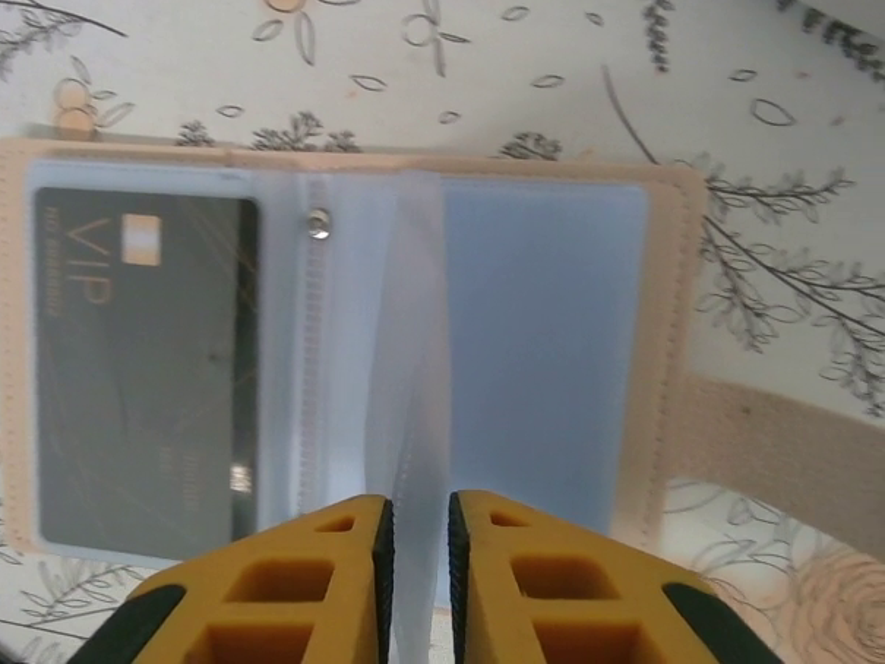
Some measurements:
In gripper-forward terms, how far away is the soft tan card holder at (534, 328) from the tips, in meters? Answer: 0.039 m
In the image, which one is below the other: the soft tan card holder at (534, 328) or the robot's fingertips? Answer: The robot's fingertips
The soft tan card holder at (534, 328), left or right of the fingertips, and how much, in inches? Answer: Right: 0.9 in
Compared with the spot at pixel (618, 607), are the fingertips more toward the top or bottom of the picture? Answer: Top
